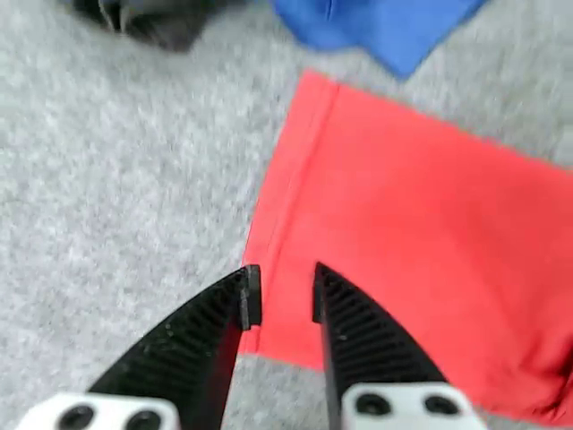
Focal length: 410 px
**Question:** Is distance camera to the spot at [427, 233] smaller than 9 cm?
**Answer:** No.

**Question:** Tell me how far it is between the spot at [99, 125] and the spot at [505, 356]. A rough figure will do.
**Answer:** 25 cm.

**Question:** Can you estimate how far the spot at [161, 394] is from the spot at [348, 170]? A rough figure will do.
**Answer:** 15 cm.

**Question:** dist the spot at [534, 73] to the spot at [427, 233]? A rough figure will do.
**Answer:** 9 cm.

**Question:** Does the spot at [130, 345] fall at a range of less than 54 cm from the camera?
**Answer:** Yes.

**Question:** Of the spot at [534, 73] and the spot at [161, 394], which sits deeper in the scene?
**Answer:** The spot at [534, 73].

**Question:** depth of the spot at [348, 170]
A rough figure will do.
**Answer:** 21 cm.

